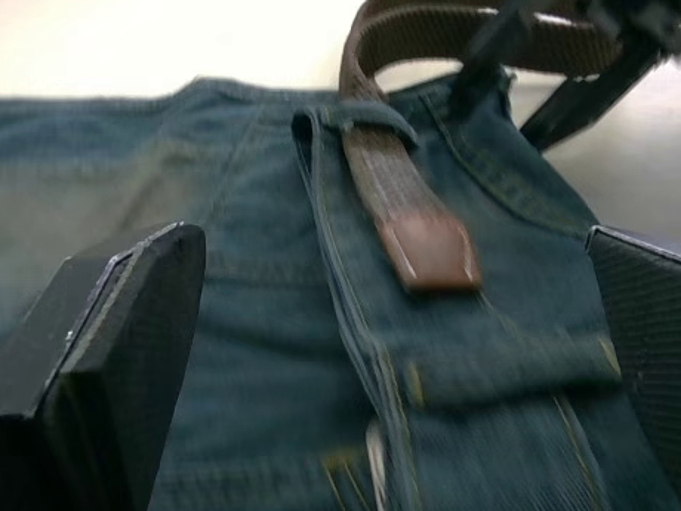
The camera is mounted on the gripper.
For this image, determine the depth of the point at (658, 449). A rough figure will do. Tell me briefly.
The point at (658, 449) sits about 8 cm away.

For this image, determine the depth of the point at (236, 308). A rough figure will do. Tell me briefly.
The point at (236, 308) sits about 21 cm away.

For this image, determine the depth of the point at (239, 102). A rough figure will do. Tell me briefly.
The point at (239, 102) sits about 35 cm away.

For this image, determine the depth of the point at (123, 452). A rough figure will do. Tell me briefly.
The point at (123, 452) sits about 6 cm away.

